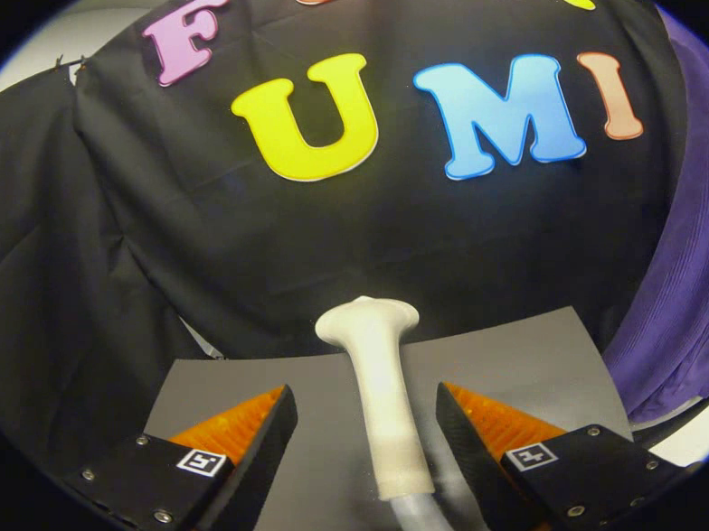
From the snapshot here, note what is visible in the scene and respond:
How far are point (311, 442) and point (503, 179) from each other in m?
0.684

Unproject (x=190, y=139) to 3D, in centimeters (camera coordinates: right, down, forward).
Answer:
(-38.6, -33.8, 55.9)

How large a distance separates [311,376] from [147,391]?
66.2 centimetres

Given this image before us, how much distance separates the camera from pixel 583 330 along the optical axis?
8.69 inches

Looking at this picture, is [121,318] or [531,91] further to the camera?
[121,318]

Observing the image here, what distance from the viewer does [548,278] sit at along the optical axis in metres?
0.727

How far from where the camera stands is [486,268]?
2.409 ft

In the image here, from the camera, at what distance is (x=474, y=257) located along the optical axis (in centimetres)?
72.0

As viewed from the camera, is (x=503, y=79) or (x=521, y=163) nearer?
(x=503, y=79)

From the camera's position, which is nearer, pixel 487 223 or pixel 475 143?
pixel 475 143

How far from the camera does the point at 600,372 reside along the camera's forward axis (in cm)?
17.7

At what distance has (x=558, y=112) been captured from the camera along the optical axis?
1.563 ft

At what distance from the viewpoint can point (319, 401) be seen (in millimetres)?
259

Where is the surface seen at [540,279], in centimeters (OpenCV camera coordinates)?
(53.2, 4.6, 73.2)

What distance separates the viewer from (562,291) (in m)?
0.746

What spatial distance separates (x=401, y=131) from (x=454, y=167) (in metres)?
0.151

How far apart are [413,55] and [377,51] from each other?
3.06 inches

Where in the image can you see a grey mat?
(524, 354)
